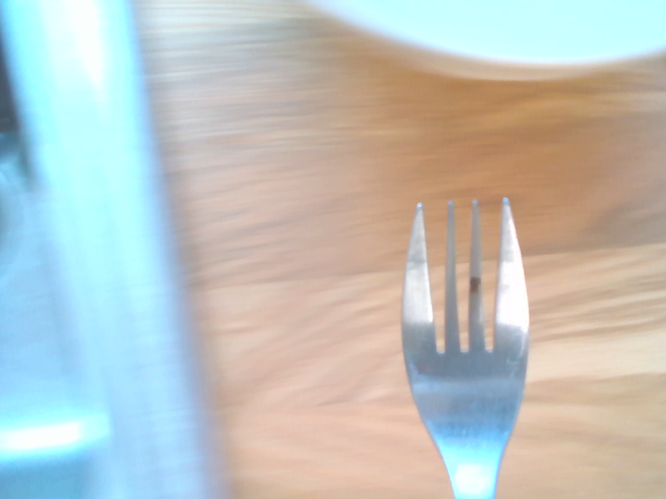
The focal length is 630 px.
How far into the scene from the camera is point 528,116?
0.226 metres

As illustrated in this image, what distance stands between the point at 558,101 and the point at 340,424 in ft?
0.460

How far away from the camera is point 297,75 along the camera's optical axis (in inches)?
8.96

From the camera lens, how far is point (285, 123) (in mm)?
228

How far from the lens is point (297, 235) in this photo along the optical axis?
0.752ft

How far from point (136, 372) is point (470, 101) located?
15.6cm

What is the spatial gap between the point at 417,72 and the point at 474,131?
2.9cm

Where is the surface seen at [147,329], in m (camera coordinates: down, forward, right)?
(0.031, 0.231, -0.068)

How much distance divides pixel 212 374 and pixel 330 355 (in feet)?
0.143

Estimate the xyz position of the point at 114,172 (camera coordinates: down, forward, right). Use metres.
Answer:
(-0.026, 0.231, -0.080)

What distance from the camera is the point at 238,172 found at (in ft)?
0.751

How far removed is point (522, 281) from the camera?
0.228m

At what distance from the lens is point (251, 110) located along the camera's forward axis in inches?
8.98

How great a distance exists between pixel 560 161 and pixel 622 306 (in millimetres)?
57

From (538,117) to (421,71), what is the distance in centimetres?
4.5

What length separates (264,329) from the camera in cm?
23.0

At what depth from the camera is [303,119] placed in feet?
0.747

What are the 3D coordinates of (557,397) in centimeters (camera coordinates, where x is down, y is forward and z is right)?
(5.6, 23.0, 8.0)
